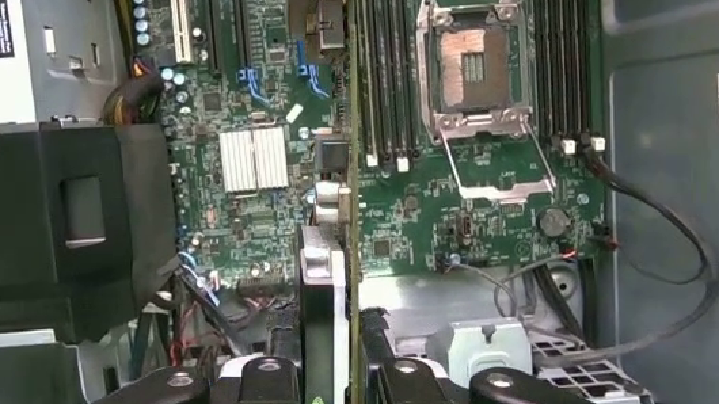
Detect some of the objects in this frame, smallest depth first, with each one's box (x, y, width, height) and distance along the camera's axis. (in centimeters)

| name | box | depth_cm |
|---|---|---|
| silver heatsink | [220, 126, 69, 67] | 37.1 |
| silver metal bracket | [435, 108, 121, 95] | 37.2 |

